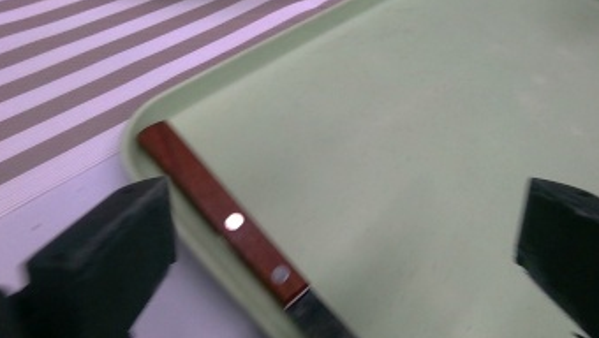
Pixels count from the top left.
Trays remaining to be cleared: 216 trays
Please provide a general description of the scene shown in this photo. A pale green tray with a raised rim rests on a light surface, and a utensil with a reddish-brown, riveted handle lies along one edge of it. A striped surface is visible at the upper left. Dark, blurred gripper fingers appear at the left and right sides of the photo.
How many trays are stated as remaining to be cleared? There are 216 trays remaining to be cleared.
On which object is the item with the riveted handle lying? On the tray
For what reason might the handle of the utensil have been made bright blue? The handle is not bright blue; it is reddish-brown.
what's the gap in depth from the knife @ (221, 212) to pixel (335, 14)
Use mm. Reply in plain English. Along the depth axis, pixel (335, 14) lies beyond the knife @ (221, 212) by 83 millimeters.
